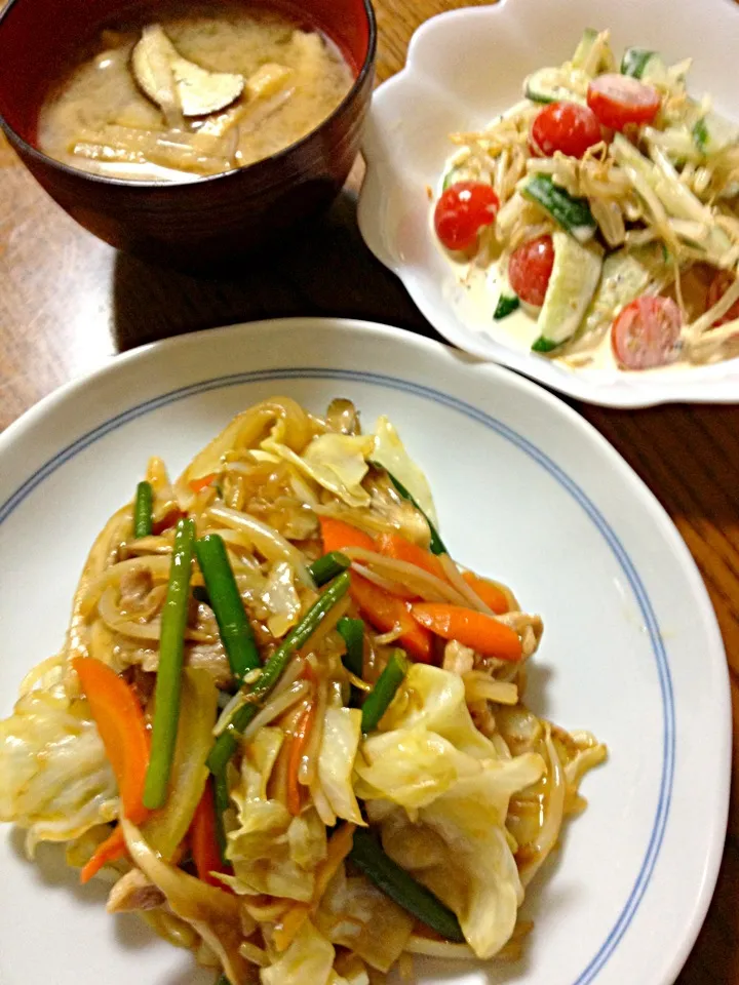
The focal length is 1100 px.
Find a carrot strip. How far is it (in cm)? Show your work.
Pixel: (119, 731)
Endpoints: (94, 659), (144, 819)
Apparent size = √((144 - 94)² + (819 - 659)²) = 168 px
Physical size ≈ 4.5 cm
Distance from the camera = focal length · physical size / apparent size = 1100 · 4.5 / 168 = 29.5 cm
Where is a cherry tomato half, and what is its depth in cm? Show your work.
Pixel: (647, 332)
Endpoints: (622, 366), (671, 299)
Apparent size = √((671 - 622)² + (366 - 299)²) = 83 px
Physical size ≈ 2.9 cm
Distance from the camera = focal length · physical size / apparent size = 1100 · 2.9 / 83 = 38.4 cm
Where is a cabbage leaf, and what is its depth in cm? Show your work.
Pixel: (448, 803)
Endpoints: (411, 668), (495, 951)
Apparent size = √((495 - 411)² + (951 - 668)²) = 295 px
Physical size ≈ 7.8 cm
Distance from the camera = focal length · physical size / apparent size = 1100 · 7.8 / 295 = 29.1 cm
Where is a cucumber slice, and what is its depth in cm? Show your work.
Pixel: (568, 291)
Endpoints: (549, 350), (581, 245)
Apparent size = √((581 - 549)² + (350 - 245)²) = 110 px
Physical size ≈ 3.8 cm
Distance from the camera = focal length · physical size / apparent size = 1100 · 3.8 / 110 = 38.0 cm
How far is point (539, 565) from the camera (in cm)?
34.5
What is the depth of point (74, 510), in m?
0.355
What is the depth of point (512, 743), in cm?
31.4
